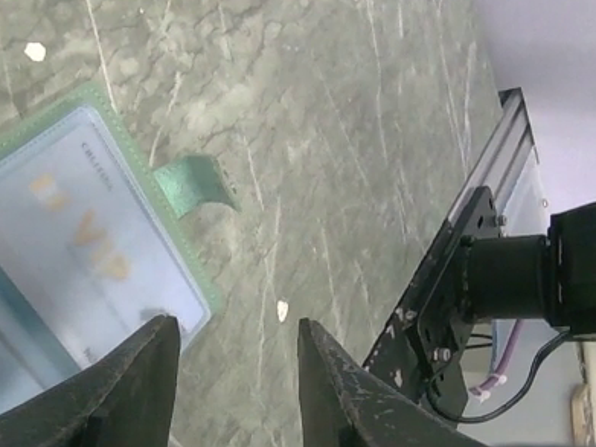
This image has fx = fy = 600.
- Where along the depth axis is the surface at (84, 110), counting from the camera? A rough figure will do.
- Somewhere near 20 cm.
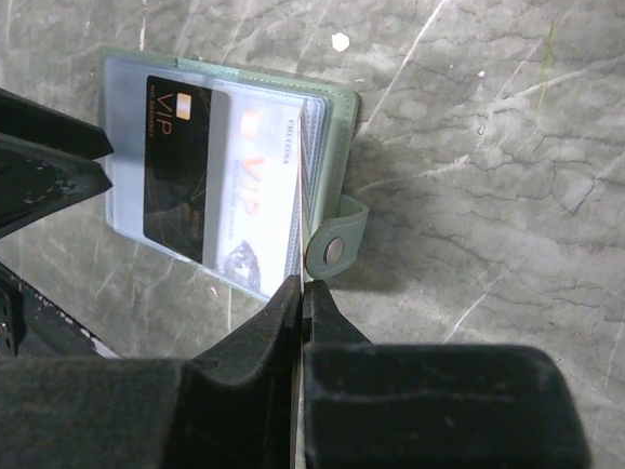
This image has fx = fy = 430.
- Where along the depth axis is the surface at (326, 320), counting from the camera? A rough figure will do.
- Somewhere near 10 cm.
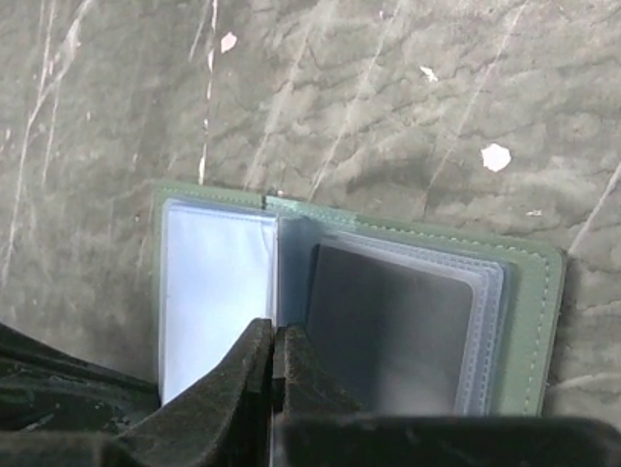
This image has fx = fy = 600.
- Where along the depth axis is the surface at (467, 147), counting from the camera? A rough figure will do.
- Somewhere near 15 cm.
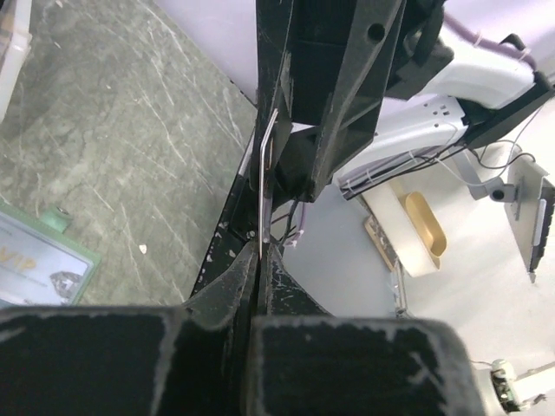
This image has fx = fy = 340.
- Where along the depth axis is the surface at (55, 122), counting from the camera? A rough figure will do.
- Somewhere near 35 cm.
